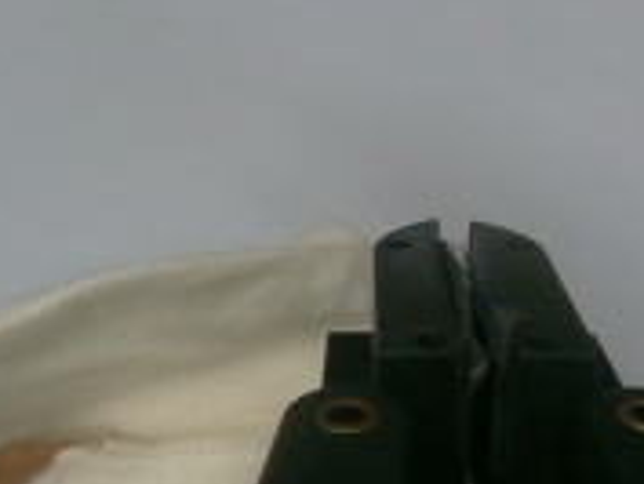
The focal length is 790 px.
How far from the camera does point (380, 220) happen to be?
0.20m

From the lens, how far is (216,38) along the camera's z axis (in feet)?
0.78

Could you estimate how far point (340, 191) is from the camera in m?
0.20

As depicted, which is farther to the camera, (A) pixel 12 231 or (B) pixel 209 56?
(B) pixel 209 56

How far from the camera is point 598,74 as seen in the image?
0.22 meters

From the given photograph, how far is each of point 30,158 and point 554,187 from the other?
13.9cm

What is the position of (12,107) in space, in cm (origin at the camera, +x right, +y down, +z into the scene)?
(-8.6, -3.8, 22.7)

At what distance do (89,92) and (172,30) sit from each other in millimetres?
32

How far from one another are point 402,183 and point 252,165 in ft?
0.13

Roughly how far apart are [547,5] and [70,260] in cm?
15.4

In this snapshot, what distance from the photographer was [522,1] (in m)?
0.24

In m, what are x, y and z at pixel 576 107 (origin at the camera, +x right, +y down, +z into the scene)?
(0.070, -0.037, 0.212)

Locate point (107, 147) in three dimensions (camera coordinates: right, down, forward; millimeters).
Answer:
(-57, -25, 217)

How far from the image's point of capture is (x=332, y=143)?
0.694 ft

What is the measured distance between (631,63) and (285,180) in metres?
0.10

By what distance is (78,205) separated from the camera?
207 millimetres

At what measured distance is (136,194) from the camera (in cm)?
20.7

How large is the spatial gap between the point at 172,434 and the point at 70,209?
0.07 metres

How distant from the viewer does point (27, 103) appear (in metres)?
0.23
